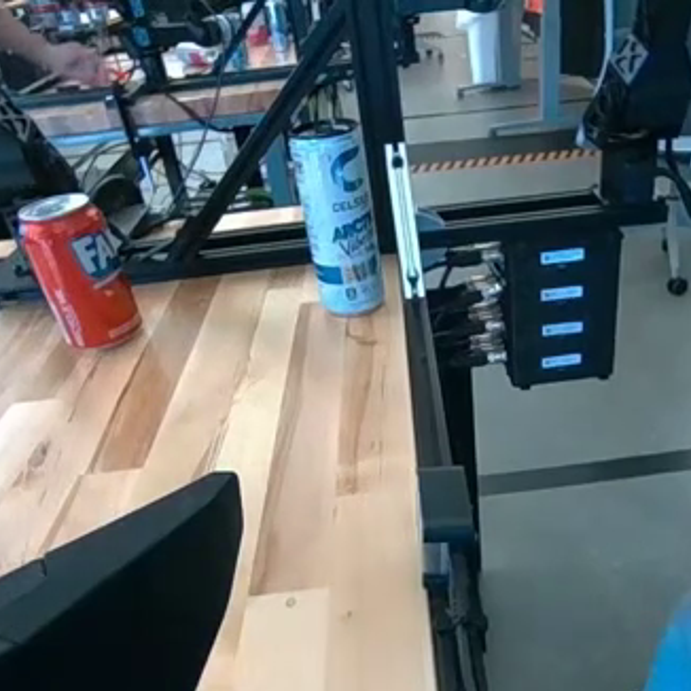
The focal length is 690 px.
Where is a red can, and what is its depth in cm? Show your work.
Pixel: (66, 236)
Endpoints: (51, 198), (107, 344)
Span in pixels = √((107 − 51)² + (344 − 198)²) = 156 px
Physical span ≈ 12.7 cm
Depth = focal length × physical span ÷ span in pixels = 690 × 12.7 ÷ 156 = 56.2 cm
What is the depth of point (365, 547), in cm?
38.6
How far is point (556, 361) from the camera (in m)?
0.80
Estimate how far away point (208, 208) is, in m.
0.68
